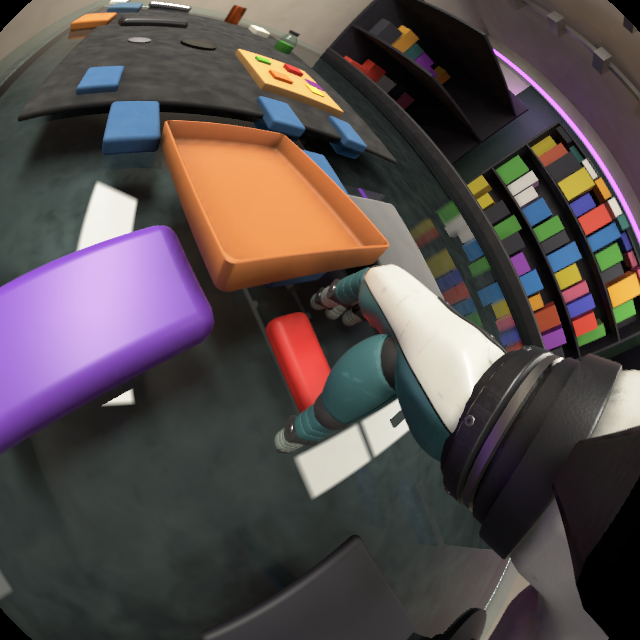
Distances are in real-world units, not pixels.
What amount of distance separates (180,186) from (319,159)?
0.223 metres

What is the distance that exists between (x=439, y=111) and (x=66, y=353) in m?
4.255

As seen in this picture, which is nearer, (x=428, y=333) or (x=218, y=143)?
(x=428, y=333)

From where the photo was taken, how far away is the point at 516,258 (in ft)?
7.401

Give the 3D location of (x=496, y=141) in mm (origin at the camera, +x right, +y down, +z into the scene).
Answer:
(2594, -2623, 2543)

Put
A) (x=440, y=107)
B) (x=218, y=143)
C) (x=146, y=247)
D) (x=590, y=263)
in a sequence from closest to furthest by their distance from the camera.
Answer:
(x=146, y=247) < (x=218, y=143) < (x=590, y=263) < (x=440, y=107)

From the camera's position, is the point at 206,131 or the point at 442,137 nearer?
the point at 206,131

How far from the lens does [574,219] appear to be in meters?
1.654

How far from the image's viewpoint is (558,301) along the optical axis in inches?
87.64

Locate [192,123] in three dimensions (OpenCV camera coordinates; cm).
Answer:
(-13.7, -21.2, 19.9)

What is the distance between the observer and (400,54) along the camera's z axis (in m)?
1.329

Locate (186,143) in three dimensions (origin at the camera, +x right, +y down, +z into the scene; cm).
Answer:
(-14.6, -19.3, 21.1)

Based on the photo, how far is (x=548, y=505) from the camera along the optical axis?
27 mm

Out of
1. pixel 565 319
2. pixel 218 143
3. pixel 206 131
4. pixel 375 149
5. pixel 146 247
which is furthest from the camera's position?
pixel 565 319

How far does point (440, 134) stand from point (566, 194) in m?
1.898

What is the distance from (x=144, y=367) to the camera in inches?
4.74

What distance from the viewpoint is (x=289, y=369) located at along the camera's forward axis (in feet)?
0.598

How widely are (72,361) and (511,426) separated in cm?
17.6

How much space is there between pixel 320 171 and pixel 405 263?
0.466 feet

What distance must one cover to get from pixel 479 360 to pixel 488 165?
14.134 ft

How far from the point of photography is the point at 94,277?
0.106 metres

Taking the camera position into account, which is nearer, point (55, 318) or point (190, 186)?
point (55, 318)

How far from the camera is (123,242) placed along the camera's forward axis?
4.84 inches
